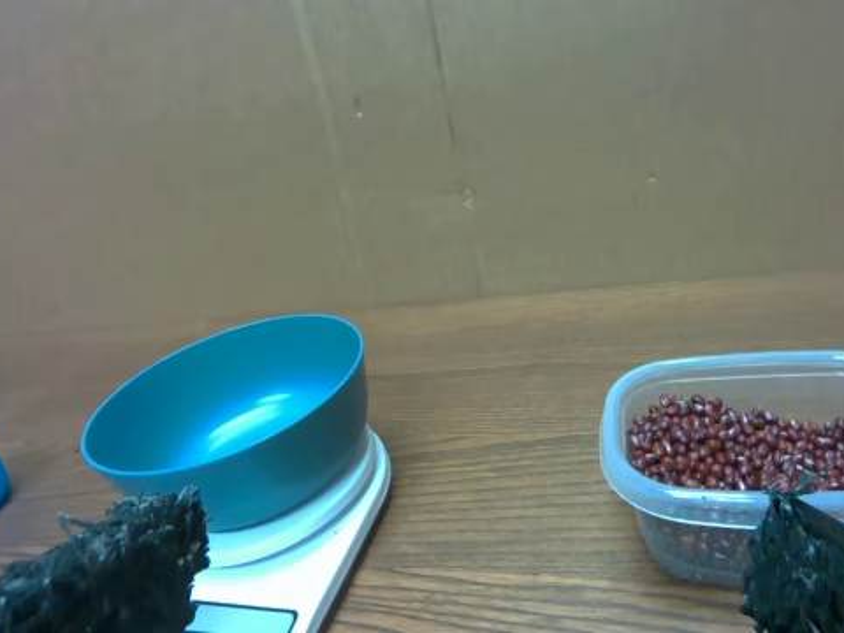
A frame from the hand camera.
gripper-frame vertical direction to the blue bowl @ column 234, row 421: down
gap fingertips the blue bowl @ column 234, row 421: 369 mm
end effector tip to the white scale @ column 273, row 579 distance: 263 mm
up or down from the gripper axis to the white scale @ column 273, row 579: down
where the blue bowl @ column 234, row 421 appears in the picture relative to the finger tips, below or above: above
